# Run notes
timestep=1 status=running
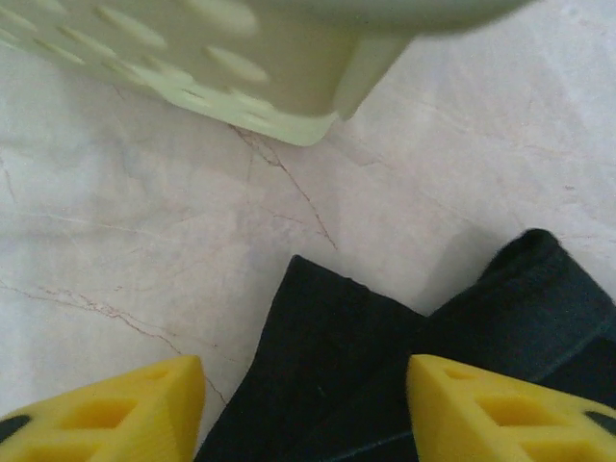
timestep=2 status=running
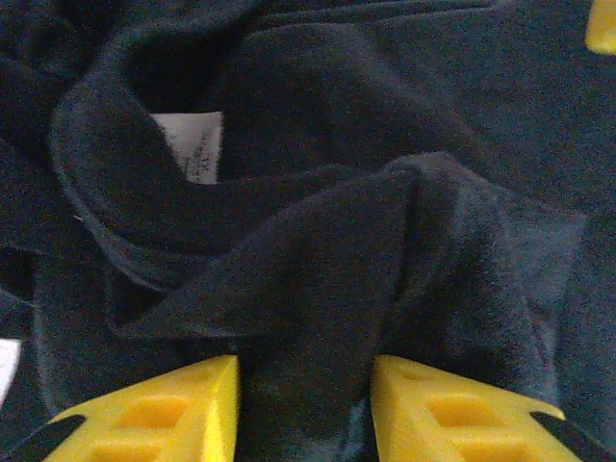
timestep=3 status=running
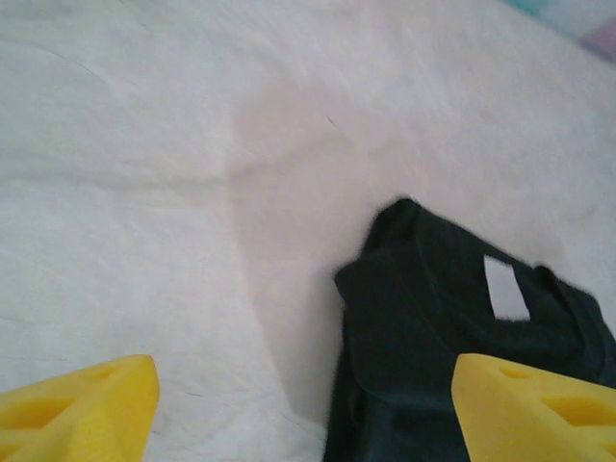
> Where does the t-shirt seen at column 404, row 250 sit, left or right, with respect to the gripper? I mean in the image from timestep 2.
right
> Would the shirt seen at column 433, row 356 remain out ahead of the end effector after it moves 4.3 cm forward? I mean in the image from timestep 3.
yes
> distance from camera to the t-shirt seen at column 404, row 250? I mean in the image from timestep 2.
~8 cm
